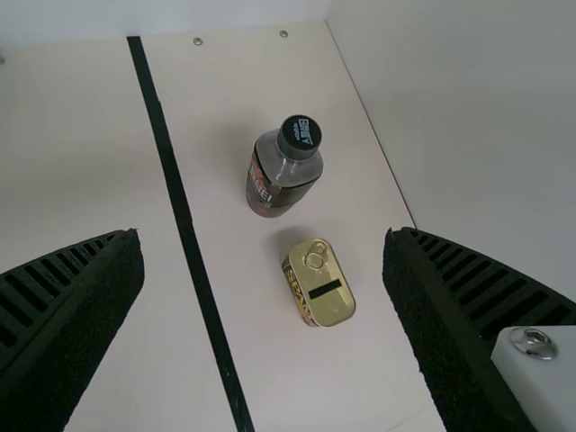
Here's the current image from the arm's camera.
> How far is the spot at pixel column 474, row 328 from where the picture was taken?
7.0 centimeters
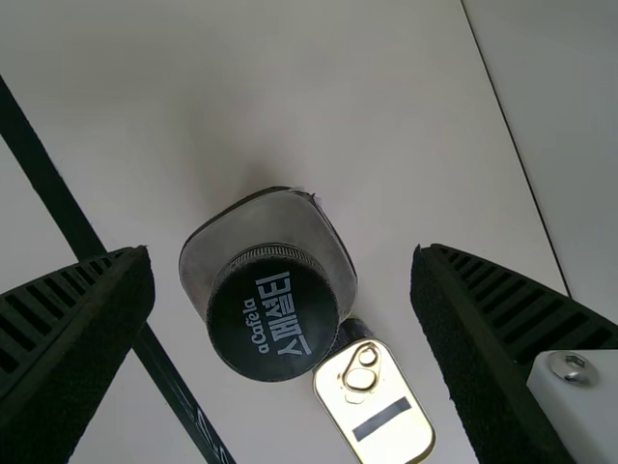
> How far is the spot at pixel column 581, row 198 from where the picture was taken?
25.5 centimeters
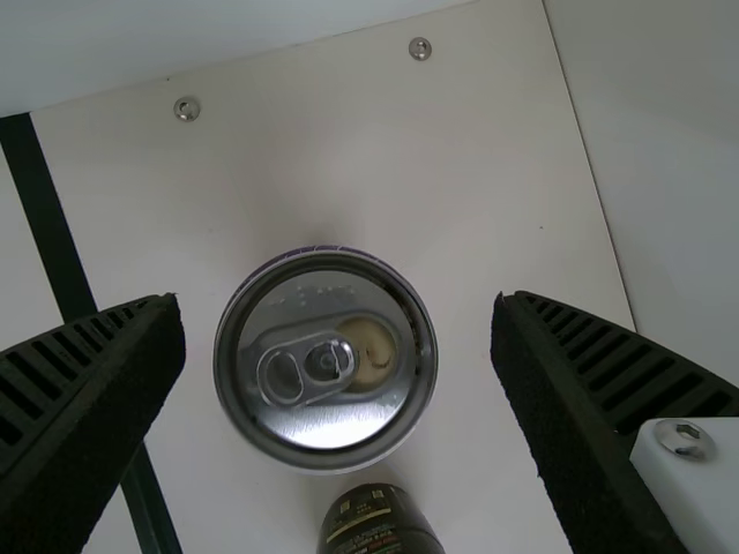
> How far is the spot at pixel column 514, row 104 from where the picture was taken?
27.4 centimeters
